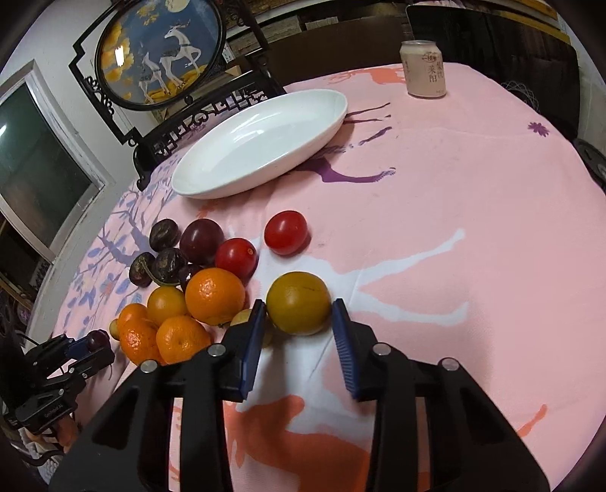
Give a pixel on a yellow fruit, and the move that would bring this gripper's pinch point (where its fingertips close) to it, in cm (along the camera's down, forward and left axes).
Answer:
(299,309), offset (-0.6, -1.8, 0.2)

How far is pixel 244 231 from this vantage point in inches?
8.08

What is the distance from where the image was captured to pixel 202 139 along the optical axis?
0.344m

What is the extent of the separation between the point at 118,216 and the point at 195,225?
42.0 cm

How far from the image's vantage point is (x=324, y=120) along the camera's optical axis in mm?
273

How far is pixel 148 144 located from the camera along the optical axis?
1.432 feet

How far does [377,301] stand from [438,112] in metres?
0.259

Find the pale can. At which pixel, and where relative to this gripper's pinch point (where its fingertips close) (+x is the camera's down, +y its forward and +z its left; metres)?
(423, 70), offset (-0.284, 0.091, -0.172)

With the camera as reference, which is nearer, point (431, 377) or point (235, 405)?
point (431, 377)

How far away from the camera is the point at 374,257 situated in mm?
146

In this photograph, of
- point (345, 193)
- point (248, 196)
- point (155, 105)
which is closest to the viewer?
point (345, 193)

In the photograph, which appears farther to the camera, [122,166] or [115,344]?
[122,166]

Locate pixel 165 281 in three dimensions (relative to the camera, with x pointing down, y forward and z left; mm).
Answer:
(32, 188, 124)

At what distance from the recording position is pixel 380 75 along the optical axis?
1.205ft

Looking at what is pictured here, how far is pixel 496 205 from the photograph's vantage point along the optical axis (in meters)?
0.126

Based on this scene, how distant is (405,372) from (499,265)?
103 mm

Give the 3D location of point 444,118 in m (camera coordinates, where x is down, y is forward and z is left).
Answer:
(-0.155, 0.209, -0.174)

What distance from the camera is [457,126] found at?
192 mm

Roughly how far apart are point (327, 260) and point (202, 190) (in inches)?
5.46
